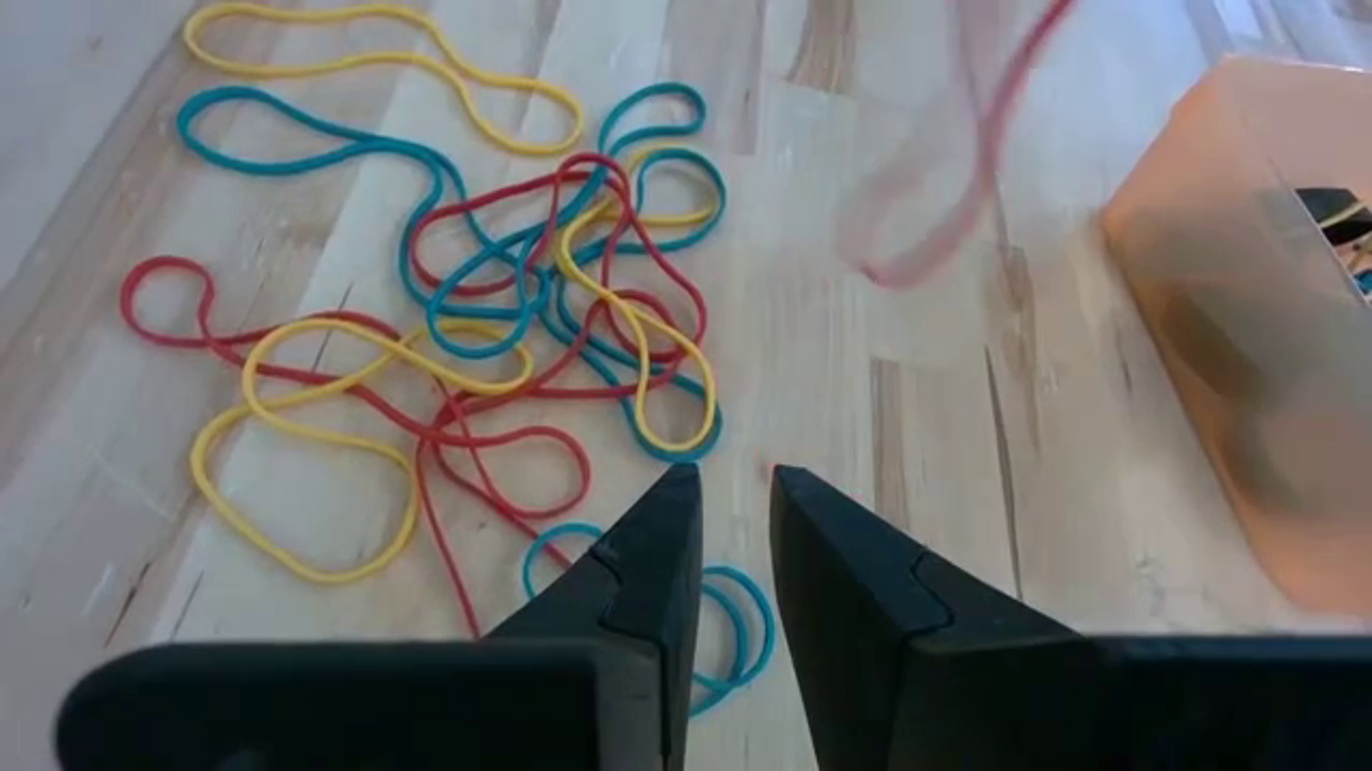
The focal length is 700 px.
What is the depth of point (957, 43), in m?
0.330
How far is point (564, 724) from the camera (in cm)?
3.5
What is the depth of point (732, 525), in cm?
19.8
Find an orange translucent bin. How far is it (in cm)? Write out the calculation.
Position in the image: (1231, 264)
Edges: (1236, 58), (1236, 512)
Apparent size = 512 - 58 = 454 px
Physical size ≈ 15.5 cm
Distance from the camera = focal length * physical size / apparent size = 700 * 15.5 / 454 = 23.9 cm
